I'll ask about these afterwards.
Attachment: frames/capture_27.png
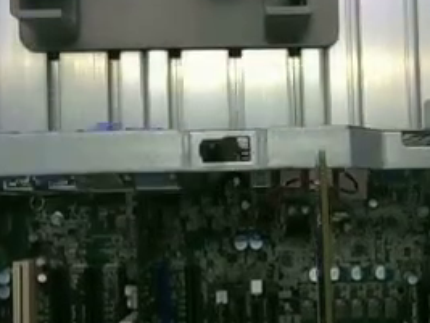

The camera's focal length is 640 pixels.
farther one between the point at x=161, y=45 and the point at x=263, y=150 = The point at x=161, y=45
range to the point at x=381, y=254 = 39.2 centimetres
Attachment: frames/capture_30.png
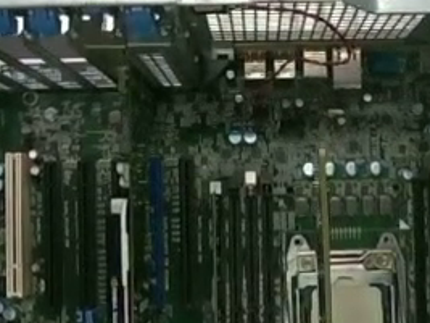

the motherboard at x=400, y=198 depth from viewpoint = 38.9 centimetres
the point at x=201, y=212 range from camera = 39.5 centimetres
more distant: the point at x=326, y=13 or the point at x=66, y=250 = The point at x=66, y=250
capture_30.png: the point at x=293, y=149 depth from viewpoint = 39.6 centimetres
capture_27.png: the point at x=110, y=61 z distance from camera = 43.4 centimetres
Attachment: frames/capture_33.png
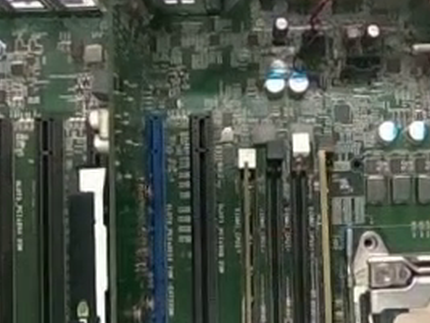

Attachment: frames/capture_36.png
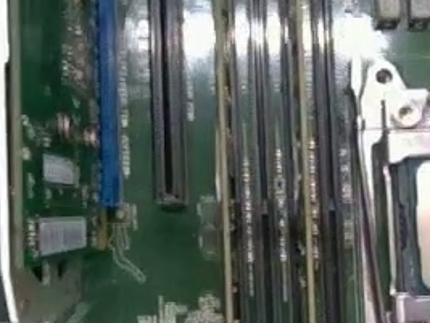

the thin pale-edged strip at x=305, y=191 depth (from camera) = 19.6 centimetres
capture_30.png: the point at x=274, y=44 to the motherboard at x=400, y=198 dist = 12.3 centimetres
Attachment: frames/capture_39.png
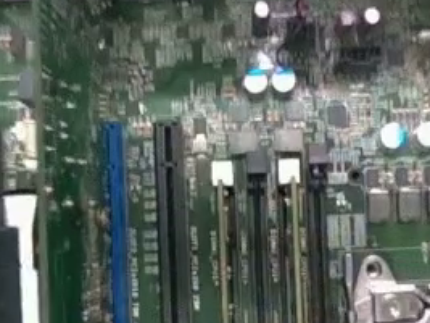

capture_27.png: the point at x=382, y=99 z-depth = 41.5 centimetres
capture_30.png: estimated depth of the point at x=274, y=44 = 36.9 centimetres
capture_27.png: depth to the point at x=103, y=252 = 40.5 centimetres
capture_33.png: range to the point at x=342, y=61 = 26.2 centimetres
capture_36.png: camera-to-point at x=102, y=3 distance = 19.9 centimetres
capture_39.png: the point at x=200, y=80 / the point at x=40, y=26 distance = 7.6 centimetres
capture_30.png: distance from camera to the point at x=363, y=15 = 30.8 centimetres
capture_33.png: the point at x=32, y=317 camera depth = 26.3 centimetres
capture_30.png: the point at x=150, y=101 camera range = 38.1 centimetres
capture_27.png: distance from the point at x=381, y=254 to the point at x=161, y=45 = 19.5 centimetres
